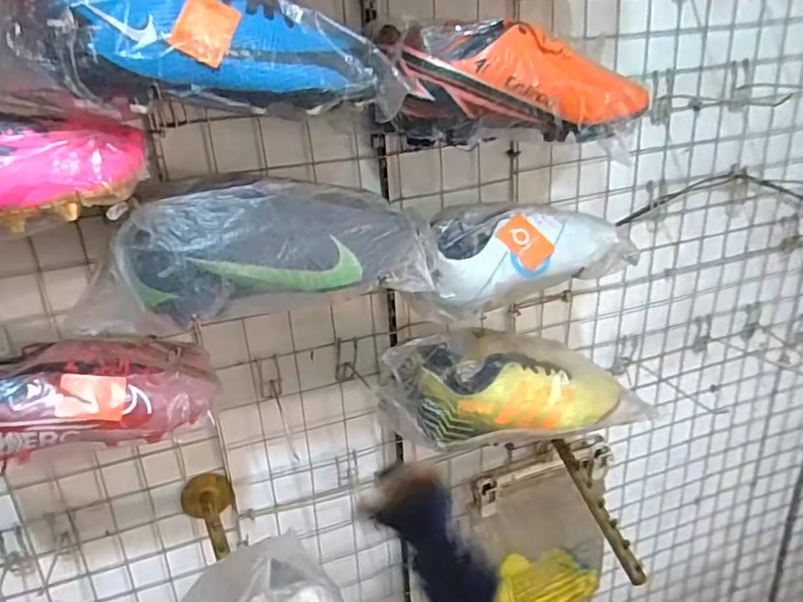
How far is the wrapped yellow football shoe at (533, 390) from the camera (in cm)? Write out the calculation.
Edges: (379, 410), (617, 378)
Physical size across the line of sight ≈ 29.1 cm
Size in the image = √((617 − 379)² + (410 − 378)²) = 240 px
Focal length ≈ 580 px
Distance = focal length × physical size / size in the image = 580 × 29.1 / 240 = 70.3 cm
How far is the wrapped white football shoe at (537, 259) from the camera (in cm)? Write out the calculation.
Edges: (410, 303), (626, 234)
Physical size across the line of sight ≈ 25.7 cm
Size in the image = √((626 − 410)² + (303 − 234)²) = 227 px
Distance = focal length × physical size / size in the image = 580 × 25.7 / 227 = 65.7 cm
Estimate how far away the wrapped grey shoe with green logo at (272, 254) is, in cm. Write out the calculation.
Edges: (70, 313), (433, 249)
Physical size across the line of sight ≈ 34.6 cm
Size in the image = √((433 − 70)² + (313 − 249)²) = 369 px
Distance = focal length × physical size / size in the image = 580 × 34.6 / 369 = 54.4 cm
